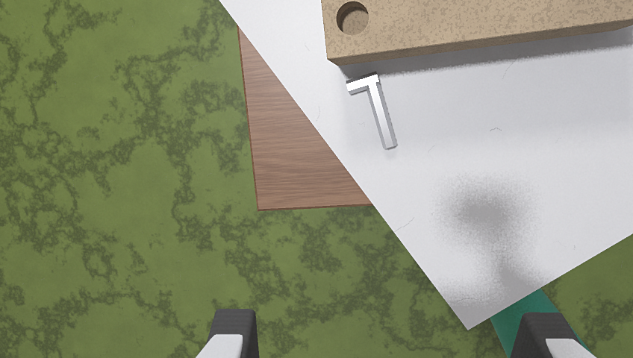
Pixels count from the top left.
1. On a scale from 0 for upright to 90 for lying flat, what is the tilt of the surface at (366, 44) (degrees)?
around 90 degrees
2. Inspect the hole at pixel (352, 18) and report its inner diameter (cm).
around 2 centimetres
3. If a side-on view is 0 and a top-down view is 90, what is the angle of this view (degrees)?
around 76 degrees
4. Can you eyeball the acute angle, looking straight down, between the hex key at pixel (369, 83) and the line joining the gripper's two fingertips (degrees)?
around 73 degrees
